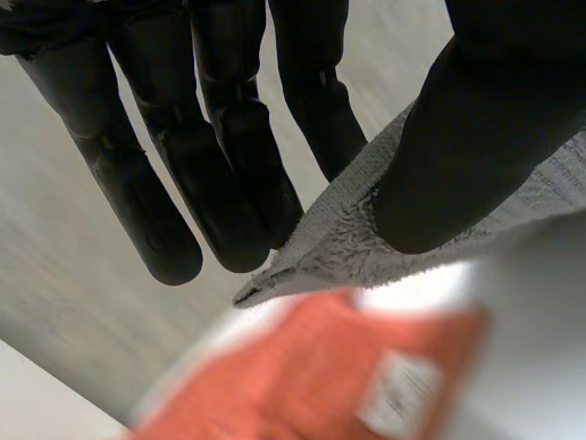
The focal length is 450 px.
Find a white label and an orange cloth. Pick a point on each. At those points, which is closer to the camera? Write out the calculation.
White label: at (396, 408), depth ≈ 26.2 cm
Orange cloth: at (265, 434), depth ≈ 31.6 cm
Comparison: 26.2 < 31.6
Answer: white label
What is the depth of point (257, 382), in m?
0.35
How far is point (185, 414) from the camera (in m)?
0.39
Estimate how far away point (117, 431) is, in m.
0.60
